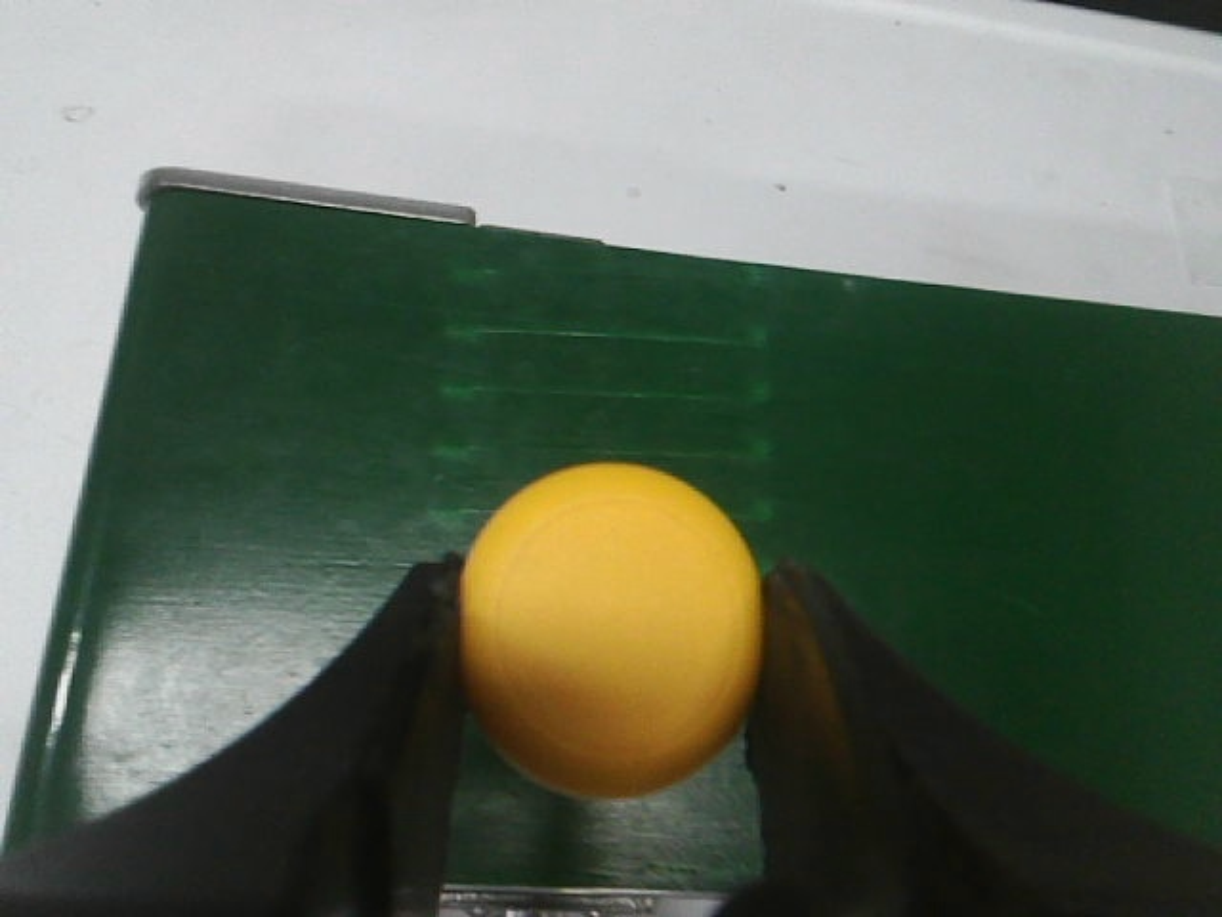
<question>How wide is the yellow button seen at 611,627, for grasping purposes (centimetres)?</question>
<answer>3.7cm</answer>
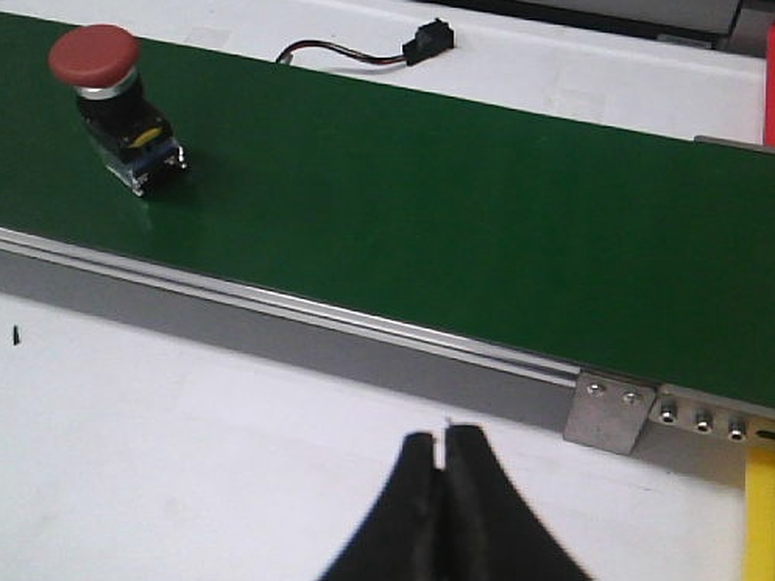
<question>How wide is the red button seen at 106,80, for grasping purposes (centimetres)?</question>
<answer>3.7cm</answer>
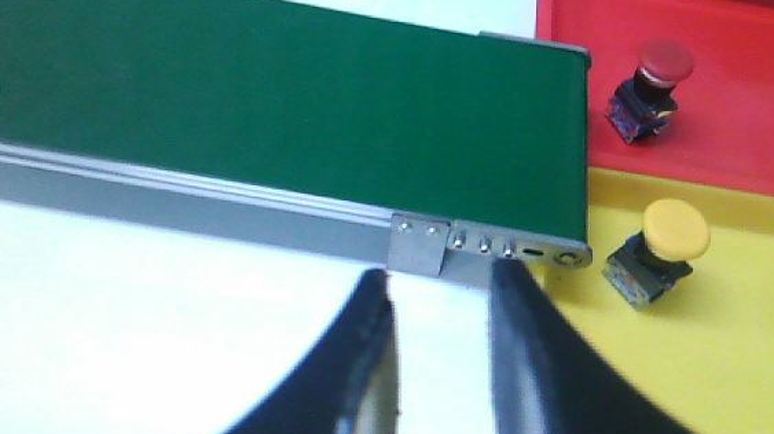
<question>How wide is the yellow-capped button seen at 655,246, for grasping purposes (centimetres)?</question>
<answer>3.7cm</answer>
